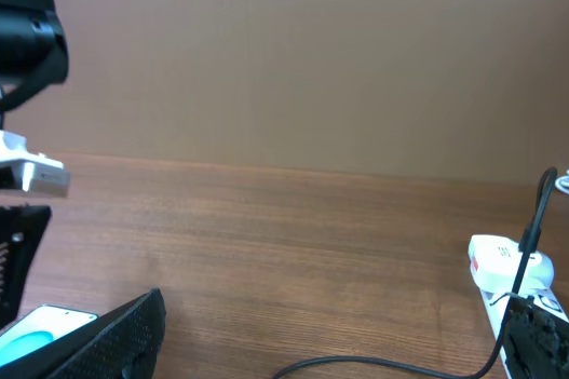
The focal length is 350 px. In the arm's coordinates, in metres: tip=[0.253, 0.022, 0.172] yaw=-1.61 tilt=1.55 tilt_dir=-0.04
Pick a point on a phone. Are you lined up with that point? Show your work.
Phone: pixel (51, 321)
Where the gripper would land if lowered vertically: below the image
Error right in the image ≈ -0.248 m
Error up in the image ≈ 0.155 m
Image right, in the arm's axes = (cos(yaw), sin(yaw)) = (cos(-1.61), sin(-1.61)) = (-0.039, -0.999)
Image up, in the arm's axes = (-sin(yaw), cos(yaw)) = (0.999, -0.039)
Move = error right * image right + error up * image up = -0.248 * (-0.039, -0.999) + 0.155 * (0.999, -0.039) = (0.165, 0.242) m
New position = tip + move = (0.253, 0.022) + (0.165, 0.242) = (0.418, 0.264) m
Distance to move = sqrt(0.165^2 + 0.242^2) = 0.293 m
Lined up (within 0.02 m)? 0.293 >= 0.02, so no
